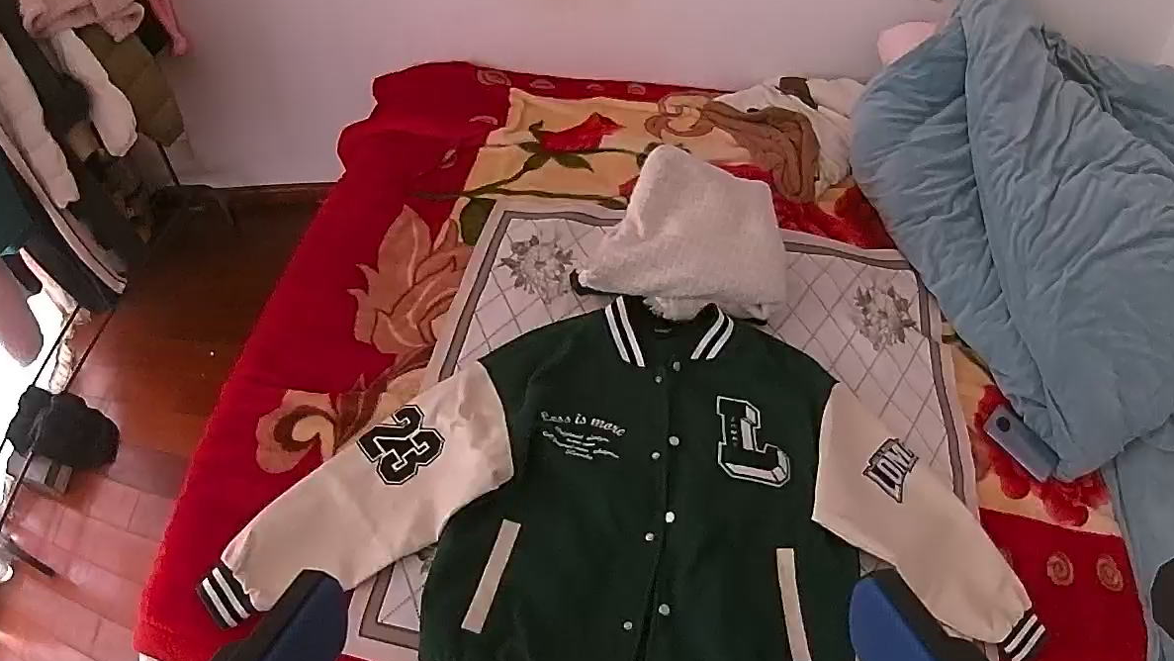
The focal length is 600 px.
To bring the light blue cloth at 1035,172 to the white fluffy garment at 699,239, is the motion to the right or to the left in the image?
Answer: left
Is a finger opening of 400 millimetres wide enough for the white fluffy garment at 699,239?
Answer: yep
